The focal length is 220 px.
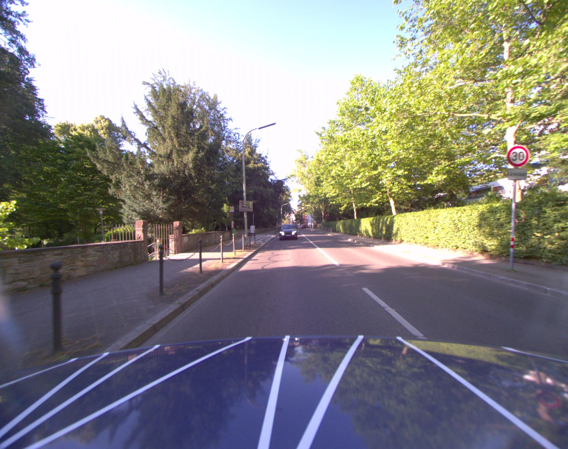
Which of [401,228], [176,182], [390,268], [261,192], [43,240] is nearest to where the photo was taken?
[390,268]

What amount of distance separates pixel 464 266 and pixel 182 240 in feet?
40.1

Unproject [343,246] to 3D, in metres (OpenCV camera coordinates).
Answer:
(4.24, 1.56, 15.25)

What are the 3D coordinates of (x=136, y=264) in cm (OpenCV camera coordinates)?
(-539, 146, 799)

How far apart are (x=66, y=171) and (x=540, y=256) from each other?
91.2 feet

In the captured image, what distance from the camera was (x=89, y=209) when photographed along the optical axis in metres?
17.2

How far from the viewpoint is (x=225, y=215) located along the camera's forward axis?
22638mm

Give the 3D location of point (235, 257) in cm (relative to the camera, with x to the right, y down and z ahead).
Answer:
(-238, 162, 1072)

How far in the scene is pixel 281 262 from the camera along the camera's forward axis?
374 inches

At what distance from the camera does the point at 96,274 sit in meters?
6.42

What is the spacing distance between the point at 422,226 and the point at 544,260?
5.70m

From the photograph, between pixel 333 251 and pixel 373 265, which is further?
pixel 333 251

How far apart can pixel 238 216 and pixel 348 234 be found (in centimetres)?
1622

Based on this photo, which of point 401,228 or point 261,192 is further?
point 261,192

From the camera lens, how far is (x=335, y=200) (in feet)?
141

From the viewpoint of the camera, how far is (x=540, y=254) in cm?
631

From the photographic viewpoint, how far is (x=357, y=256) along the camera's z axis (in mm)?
10495

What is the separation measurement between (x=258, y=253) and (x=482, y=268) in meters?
10.0

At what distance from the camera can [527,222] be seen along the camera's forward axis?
21.9 feet

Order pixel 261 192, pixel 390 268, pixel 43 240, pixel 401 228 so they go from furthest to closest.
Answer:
1. pixel 43 240
2. pixel 261 192
3. pixel 401 228
4. pixel 390 268

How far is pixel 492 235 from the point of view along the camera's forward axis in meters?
7.71

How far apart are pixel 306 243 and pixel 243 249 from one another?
5808mm
